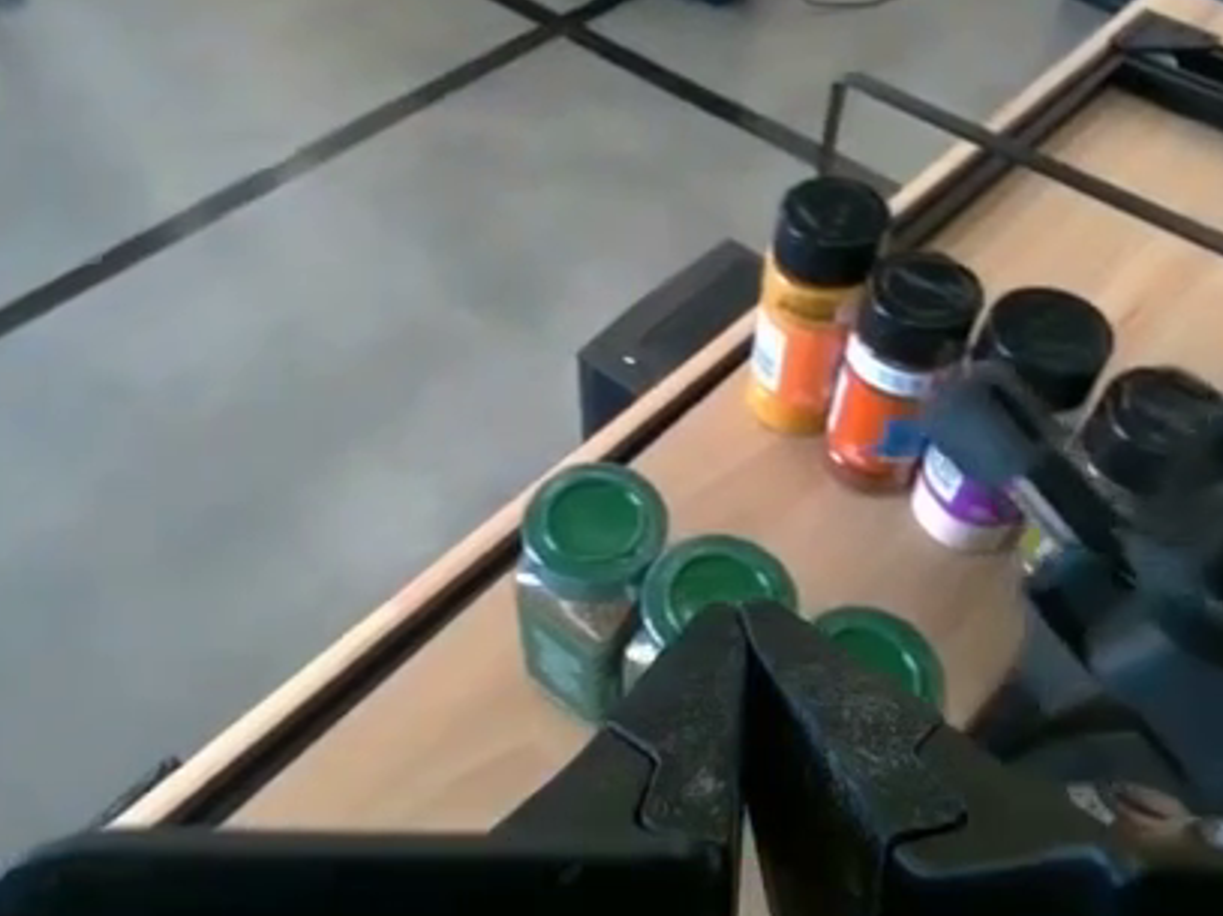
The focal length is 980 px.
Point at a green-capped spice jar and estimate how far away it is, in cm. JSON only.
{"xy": [593, 515], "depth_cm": 29.3}
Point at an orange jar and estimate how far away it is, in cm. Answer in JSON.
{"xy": [833, 214], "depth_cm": 37.9}
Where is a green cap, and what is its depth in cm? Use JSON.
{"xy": [875, 635], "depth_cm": 27.1}
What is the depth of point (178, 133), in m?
2.090
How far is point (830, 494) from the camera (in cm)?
43.2
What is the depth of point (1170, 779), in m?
0.243
